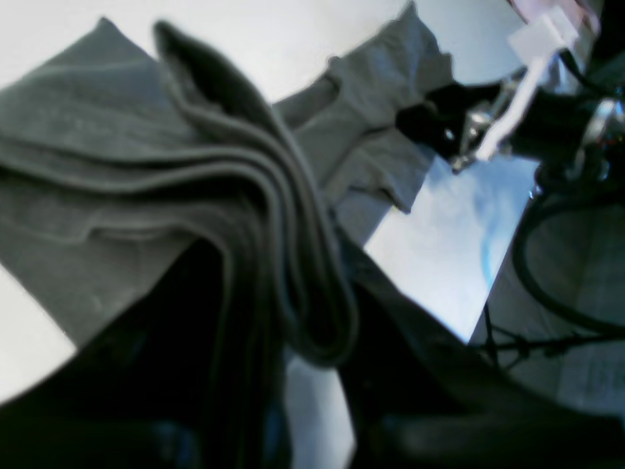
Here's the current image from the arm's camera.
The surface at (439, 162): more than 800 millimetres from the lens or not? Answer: Nope.
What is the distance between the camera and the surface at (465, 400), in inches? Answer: 2 inches.
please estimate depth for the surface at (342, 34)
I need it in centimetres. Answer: 40 centimetres.
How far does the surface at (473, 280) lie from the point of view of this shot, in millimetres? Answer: 365 millimetres.
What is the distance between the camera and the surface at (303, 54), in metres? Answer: 0.35 metres.
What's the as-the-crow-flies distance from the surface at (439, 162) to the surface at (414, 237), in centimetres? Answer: 11 centimetres.
